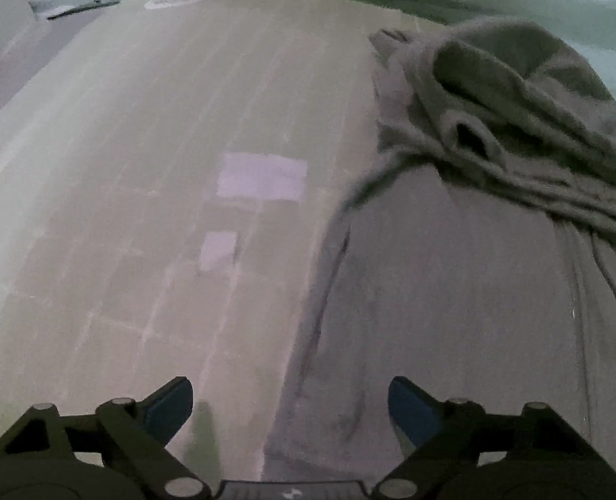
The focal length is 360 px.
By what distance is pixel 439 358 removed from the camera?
172 millimetres

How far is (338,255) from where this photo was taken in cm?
20.3

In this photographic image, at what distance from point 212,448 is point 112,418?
0.085m

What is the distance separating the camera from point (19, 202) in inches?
8.56

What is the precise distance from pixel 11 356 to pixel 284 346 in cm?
16.6

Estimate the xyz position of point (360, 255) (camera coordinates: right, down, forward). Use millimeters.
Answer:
(29, 3, 199)

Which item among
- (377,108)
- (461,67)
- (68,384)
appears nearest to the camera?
(68,384)

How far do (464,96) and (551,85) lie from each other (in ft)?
0.464

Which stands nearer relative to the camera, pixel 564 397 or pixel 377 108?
pixel 564 397

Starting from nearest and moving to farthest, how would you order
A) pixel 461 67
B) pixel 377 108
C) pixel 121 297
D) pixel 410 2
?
1. pixel 121 297
2. pixel 461 67
3. pixel 377 108
4. pixel 410 2

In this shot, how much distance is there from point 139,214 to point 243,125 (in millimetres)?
106

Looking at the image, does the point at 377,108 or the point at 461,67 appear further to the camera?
the point at 377,108

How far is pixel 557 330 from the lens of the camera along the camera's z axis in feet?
0.617

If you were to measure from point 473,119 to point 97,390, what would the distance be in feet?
0.924

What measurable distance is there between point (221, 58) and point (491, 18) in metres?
0.257

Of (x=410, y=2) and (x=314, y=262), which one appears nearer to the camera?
(x=314, y=262)

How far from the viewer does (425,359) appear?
17.1 centimetres

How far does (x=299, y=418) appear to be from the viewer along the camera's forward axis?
153 millimetres

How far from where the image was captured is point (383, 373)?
6.55 inches

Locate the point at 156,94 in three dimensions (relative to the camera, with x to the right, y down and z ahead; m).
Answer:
(-0.133, -0.144, 0.288)

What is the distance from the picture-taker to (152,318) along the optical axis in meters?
0.179

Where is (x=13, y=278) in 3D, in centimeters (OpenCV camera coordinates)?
(-19.5, 1.2, 18.3)

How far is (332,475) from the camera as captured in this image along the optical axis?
0.138 metres
